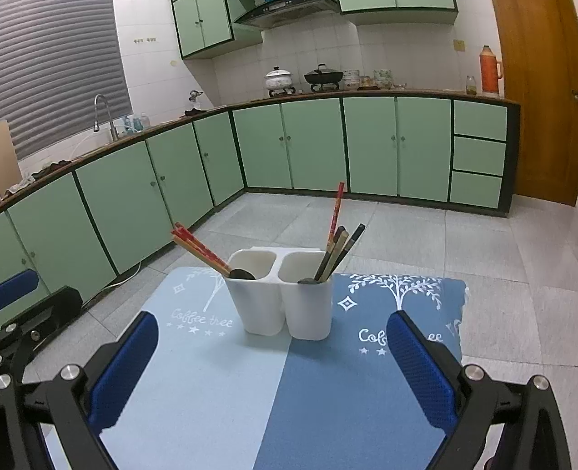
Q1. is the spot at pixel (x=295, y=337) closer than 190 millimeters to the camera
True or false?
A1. False.

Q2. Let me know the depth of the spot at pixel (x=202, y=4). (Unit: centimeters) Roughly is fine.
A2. 172 centimeters.

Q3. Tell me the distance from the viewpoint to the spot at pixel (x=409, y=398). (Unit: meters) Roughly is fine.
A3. 0.29 meters.

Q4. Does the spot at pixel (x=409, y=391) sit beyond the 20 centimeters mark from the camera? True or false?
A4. True.

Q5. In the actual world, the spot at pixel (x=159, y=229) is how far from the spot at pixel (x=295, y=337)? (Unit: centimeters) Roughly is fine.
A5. 151 centimeters.

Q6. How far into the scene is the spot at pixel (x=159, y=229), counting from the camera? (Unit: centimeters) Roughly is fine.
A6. 165 centimeters.

